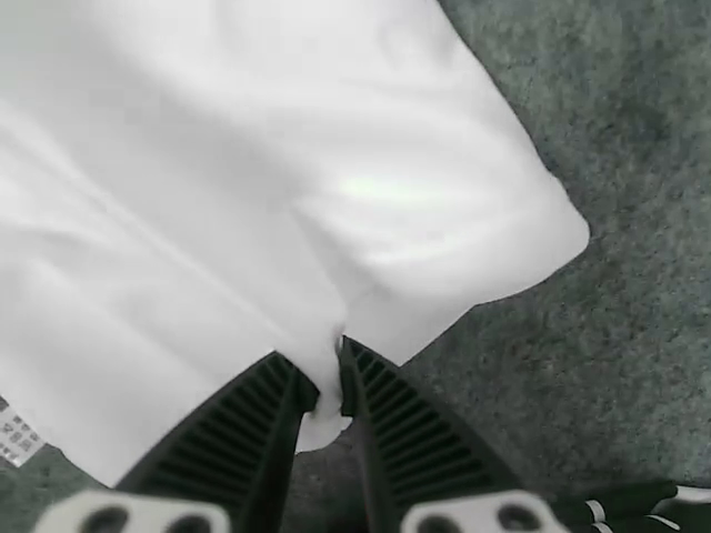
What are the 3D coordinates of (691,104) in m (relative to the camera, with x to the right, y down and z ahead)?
(0.098, -0.049, 0.151)

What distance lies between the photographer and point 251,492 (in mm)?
82

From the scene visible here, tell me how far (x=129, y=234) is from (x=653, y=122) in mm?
153

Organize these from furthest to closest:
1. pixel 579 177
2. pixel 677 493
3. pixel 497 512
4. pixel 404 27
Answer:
pixel 677 493 > pixel 579 177 > pixel 404 27 > pixel 497 512

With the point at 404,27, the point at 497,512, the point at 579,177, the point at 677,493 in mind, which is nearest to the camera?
the point at 497,512

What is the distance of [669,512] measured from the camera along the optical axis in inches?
7.77

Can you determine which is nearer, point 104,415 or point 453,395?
point 104,415

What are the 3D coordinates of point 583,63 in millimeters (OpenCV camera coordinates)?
(61, -57, 141)

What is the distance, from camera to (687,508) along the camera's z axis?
19.8cm

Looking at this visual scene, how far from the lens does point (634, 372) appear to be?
0.603 feet

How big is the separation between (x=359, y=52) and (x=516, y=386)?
0.398ft

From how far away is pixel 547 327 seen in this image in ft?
0.556

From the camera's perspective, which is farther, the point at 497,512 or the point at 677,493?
the point at 677,493

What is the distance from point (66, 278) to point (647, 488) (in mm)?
222

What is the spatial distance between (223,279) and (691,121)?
0.147 metres

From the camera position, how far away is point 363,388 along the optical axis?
0.359 feet

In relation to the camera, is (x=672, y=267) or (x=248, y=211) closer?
(x=248, y=211)

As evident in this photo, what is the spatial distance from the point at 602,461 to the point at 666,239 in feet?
0.297

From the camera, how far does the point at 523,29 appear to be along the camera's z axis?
135 millimetres

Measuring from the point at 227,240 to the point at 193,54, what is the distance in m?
0.045

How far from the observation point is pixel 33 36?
4.42 inches

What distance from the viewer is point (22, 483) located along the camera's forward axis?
155 mm

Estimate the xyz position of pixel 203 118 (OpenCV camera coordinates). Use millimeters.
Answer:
(-39, -36, 121)
